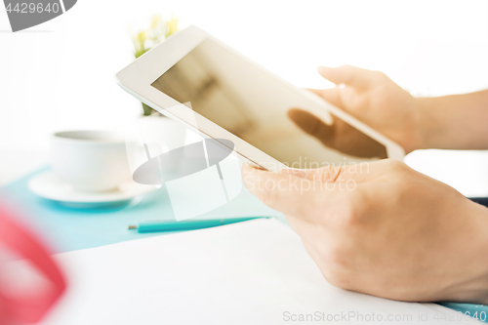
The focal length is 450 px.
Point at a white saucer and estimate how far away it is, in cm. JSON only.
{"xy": [82, 198], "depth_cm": 47.1}
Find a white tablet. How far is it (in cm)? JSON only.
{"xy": [249, 106], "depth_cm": 44.4}
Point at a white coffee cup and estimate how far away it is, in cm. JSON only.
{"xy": [90, 159], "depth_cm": 47.1}
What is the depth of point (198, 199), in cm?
47.4
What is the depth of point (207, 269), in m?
0.353
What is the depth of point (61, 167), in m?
0.479
